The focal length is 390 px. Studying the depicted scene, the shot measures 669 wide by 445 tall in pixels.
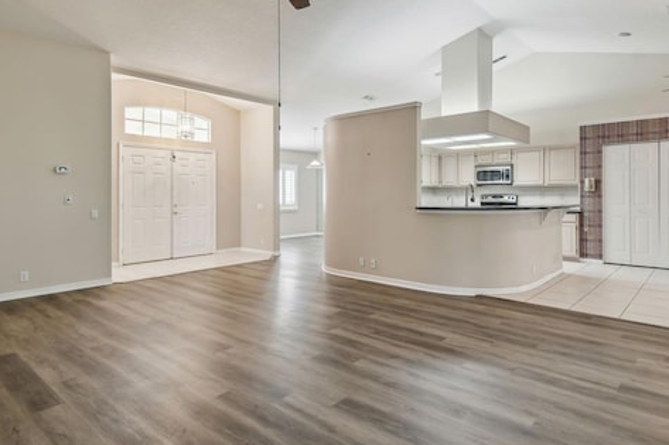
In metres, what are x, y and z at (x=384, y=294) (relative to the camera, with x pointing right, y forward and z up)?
(0.65, 5.07, -0.91)

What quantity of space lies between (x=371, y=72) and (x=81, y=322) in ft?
18.8

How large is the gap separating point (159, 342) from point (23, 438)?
4.43 ft

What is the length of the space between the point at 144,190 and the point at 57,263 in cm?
259

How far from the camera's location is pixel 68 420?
2.41 meters

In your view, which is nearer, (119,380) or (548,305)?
(119,380)

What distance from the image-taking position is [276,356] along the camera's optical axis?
321 centimetres

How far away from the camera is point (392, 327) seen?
3.83 metres

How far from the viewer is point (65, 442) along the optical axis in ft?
7.21

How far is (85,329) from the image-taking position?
3971 millimetres

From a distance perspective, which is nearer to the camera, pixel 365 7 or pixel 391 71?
pixel 365 7

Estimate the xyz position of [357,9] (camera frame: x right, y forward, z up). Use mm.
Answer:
(312, 5052, 2859)

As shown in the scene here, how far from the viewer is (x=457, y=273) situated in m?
5.00

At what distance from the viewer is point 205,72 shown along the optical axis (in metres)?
6.48

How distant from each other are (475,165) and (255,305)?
6.50m

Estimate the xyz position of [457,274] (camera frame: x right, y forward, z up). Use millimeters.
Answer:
(1593, 4998, -660)

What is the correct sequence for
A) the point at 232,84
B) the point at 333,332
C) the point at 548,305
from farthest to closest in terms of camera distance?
1. the point at 232,84
2. the point at 548,305
3. the point at 333,332

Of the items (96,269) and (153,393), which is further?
(96,269)

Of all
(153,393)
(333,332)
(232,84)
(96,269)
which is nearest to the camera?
(153,393)

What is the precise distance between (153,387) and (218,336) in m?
0.93

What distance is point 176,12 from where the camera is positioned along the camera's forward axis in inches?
190

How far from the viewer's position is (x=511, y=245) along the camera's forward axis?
4.94m

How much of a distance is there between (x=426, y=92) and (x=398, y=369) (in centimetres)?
704
